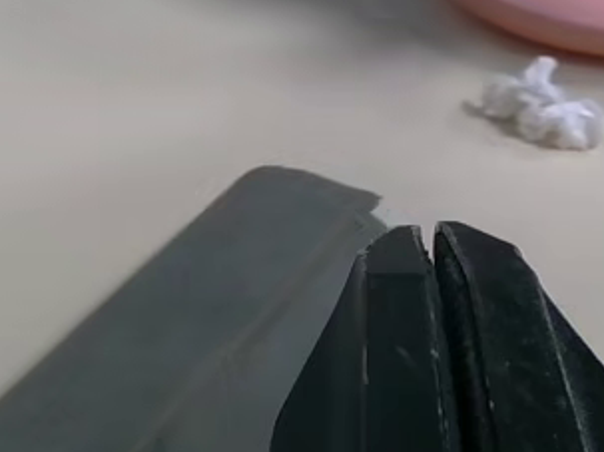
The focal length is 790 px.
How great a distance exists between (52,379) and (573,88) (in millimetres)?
312

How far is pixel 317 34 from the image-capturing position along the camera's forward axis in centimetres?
41.1

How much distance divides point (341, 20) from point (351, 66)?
54 millimetres

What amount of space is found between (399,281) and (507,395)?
0.017 metres

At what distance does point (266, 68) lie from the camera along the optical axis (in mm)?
375

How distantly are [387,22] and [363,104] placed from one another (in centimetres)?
9.5

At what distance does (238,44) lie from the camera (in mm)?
392

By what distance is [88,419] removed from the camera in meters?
0.173

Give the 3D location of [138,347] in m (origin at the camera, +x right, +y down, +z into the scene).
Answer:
(-0.038, 0.029, 0.190)

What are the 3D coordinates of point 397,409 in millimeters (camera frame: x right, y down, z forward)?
(8, 15, 63)

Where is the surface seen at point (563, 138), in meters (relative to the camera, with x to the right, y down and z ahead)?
(0.118, -0.040, 0.345)

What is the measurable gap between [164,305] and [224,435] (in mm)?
38

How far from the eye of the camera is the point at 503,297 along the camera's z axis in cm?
7.5

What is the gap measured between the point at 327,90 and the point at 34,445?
0.238m

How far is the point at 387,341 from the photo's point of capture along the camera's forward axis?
0.227 ft

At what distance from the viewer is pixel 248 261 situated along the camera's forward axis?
8.59 inches

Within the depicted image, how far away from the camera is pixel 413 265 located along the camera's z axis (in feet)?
0.264

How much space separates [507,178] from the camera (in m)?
0.326
